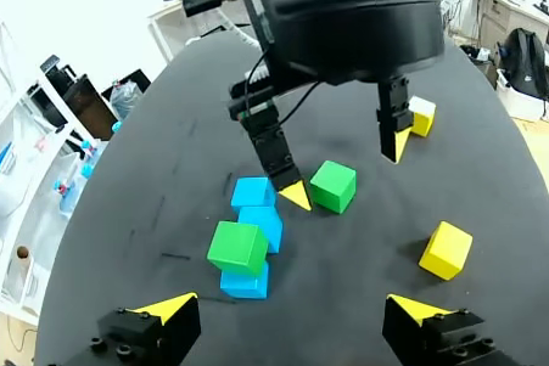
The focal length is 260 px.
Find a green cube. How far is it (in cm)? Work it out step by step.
Location: (334, 184)
Opposite edges: (323, 205), (343, 165)
Size in the image = sqrt((343 - 323)^2 + (205 - 165)^2) = 45 px
Actual size ≈ 3.9 cm
Distance = focal length * actual size / size in the image = 260 * 3.9 / 45 = 22.5 cm
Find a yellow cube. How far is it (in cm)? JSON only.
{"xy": [447, 248], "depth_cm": 16.1}
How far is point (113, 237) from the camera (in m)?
0.27
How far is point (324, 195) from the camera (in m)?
0.22
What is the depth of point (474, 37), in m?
1.50
